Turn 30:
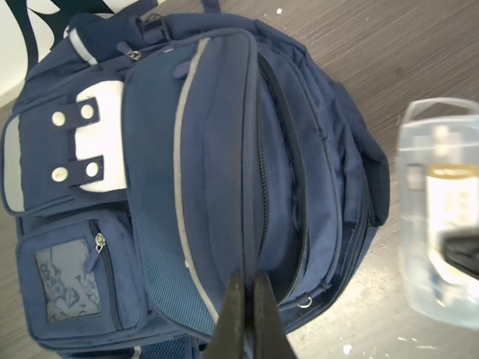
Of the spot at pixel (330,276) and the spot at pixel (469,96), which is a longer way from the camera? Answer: spot at pixel (469,96)
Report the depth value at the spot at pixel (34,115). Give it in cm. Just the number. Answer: 22.2
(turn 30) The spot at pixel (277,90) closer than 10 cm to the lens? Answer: No.
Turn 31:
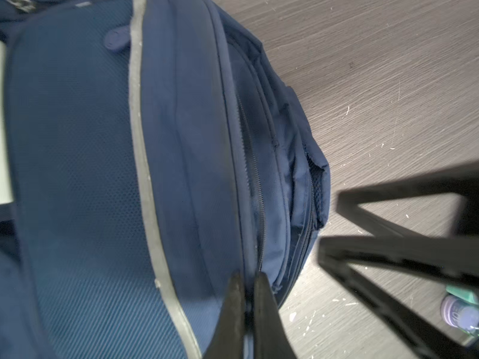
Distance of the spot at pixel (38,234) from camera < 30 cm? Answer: Yes.
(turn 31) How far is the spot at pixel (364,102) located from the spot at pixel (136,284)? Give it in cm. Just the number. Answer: 33.7
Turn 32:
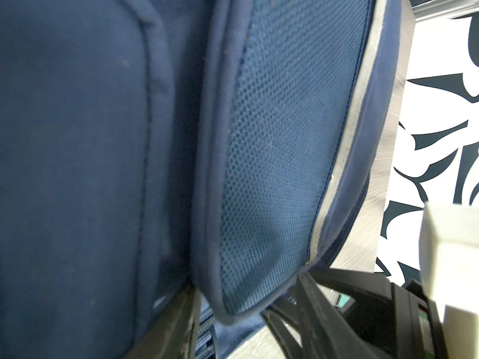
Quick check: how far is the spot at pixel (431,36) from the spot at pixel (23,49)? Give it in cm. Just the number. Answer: 79.1
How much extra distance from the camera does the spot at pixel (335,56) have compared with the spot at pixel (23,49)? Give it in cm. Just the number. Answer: 4.6
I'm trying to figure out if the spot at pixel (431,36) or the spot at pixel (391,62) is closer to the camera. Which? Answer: spot at pixel (391,62)
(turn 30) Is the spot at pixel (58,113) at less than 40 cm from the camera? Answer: Yes.
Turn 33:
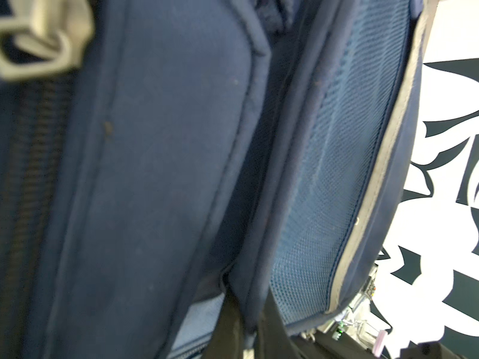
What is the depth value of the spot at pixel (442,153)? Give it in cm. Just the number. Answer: 51.5
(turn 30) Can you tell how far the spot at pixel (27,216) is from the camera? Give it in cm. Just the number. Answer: 24.0
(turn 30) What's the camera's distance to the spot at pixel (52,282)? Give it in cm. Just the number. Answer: 23.5
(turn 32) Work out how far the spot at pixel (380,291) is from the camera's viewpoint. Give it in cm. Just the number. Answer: 12.3
